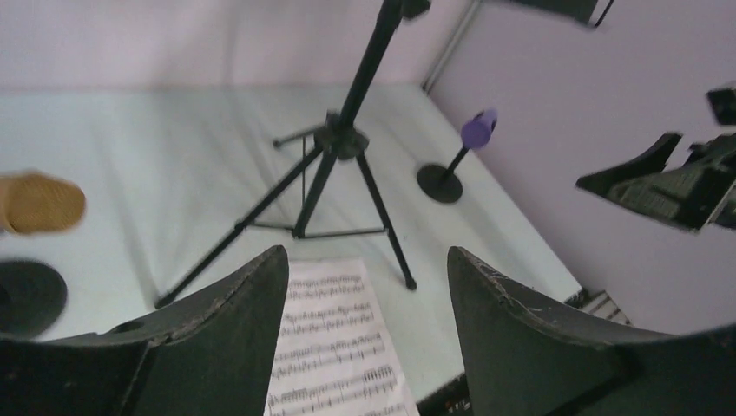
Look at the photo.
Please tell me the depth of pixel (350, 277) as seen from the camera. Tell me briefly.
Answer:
The range from the camera to pixel (350, 277) is 0.627 meters.
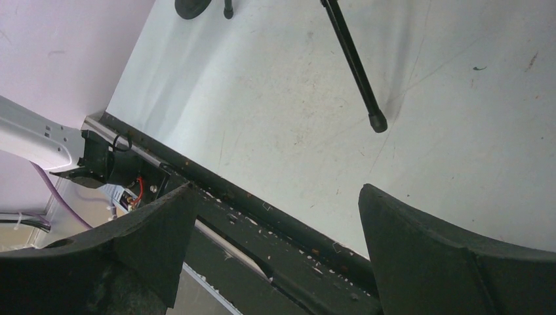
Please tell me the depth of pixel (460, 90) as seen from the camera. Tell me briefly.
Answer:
The range from the camera to pixel (460, 90) is 0.323 meters.
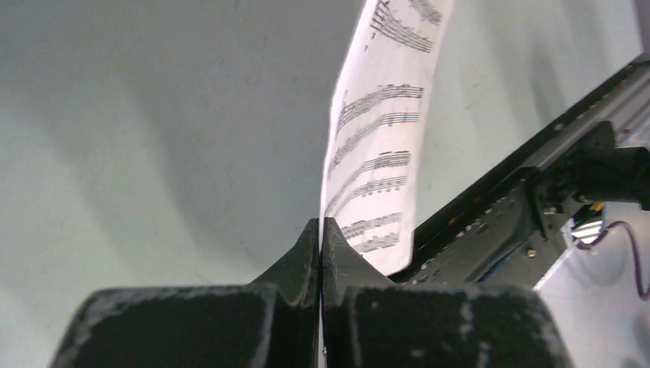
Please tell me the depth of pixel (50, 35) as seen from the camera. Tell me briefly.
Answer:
The range from the camera to pixel (50, 35) is 0.176 meters.
